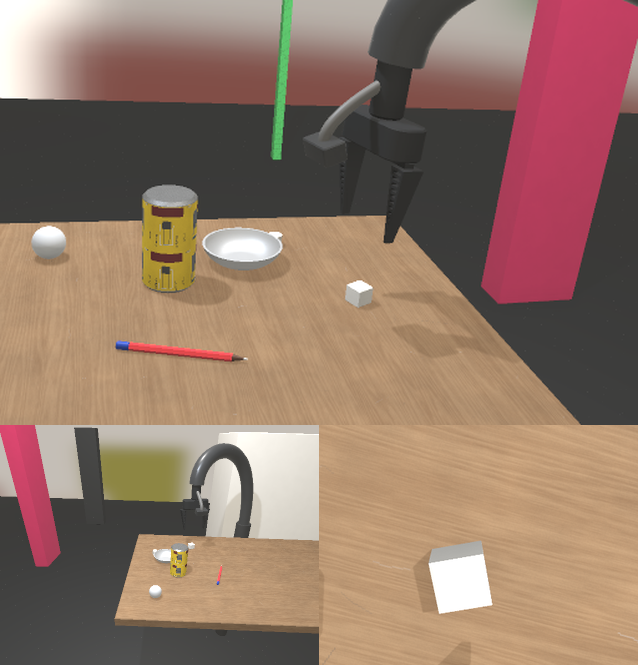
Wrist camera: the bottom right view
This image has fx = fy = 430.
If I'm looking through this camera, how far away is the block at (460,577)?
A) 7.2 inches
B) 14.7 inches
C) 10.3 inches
A
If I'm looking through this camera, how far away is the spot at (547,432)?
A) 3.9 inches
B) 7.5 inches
B
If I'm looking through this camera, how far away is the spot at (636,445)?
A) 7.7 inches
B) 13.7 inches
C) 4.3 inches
A
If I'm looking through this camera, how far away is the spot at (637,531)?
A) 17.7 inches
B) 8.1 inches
B
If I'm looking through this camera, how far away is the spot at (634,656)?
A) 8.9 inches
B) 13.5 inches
A
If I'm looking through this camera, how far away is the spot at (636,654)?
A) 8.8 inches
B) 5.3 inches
A
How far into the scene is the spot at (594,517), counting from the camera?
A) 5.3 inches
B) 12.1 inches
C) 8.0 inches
C
